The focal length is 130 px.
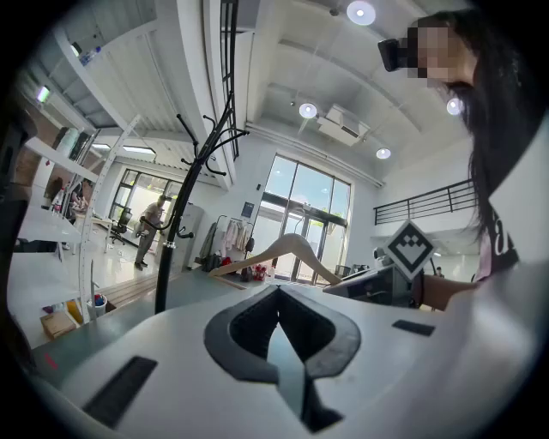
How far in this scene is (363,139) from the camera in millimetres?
3838

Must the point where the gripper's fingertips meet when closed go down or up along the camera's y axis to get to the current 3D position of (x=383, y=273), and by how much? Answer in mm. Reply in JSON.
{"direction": "down", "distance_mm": 26}

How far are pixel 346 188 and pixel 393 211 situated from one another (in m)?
2.142

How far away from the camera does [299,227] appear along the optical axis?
4.425 m

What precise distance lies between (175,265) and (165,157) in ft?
10.498

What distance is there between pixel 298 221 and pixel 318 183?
1765 mm

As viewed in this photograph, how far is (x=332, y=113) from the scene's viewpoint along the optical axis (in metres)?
3.177

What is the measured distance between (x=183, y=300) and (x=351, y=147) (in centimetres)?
670.5

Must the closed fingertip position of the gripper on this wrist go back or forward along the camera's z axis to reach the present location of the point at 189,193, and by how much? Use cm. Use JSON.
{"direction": "forward", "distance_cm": 37.9}

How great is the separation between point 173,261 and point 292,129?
18.914 feet

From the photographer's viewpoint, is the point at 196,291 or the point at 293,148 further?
the point at 293,148

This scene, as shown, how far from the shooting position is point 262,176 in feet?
13.525

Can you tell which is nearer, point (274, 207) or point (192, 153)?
point (192, 153)

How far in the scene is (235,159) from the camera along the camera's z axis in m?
4.027

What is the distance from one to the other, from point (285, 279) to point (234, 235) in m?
2.235

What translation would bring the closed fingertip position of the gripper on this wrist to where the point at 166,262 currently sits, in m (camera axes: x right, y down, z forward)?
(-0.461, 0.126, 0.320)

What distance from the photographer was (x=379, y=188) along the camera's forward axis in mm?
4916

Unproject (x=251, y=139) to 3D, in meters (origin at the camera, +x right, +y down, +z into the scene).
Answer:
(-0.883, -2.948, 4.243)

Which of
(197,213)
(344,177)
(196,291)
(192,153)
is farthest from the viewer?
(344,177)

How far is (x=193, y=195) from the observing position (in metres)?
3.601

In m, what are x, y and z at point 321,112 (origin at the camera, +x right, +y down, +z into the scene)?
(1.502, -3.564, 3.444)

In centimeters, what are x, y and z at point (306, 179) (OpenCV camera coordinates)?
(116.5, -153.1, 472.2)

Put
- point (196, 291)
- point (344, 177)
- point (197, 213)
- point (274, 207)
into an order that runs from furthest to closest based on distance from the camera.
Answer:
point (344, 177) > point (274, 207) > point (197, 213) > point (196, 291)

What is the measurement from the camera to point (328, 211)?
186.57 inches

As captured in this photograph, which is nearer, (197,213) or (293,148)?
(197,213)

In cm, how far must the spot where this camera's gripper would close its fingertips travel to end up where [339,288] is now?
14.3

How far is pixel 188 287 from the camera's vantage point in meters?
1.849
